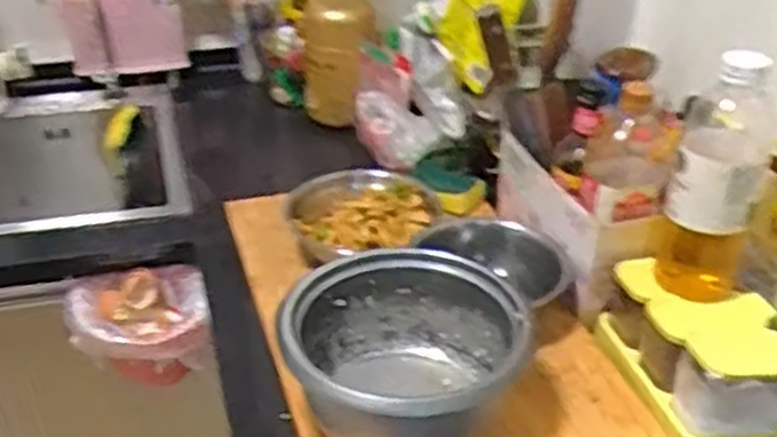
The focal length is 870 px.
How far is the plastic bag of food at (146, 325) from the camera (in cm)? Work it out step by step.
Edges: (64, 322), (210, 322)
True span: about 19.2 cm
Span in the image = 210 - 64 = 146 px
Distance from the camera = focal length * true span / span in the image = 870 * 19.2 / 146 = 114.4 cm
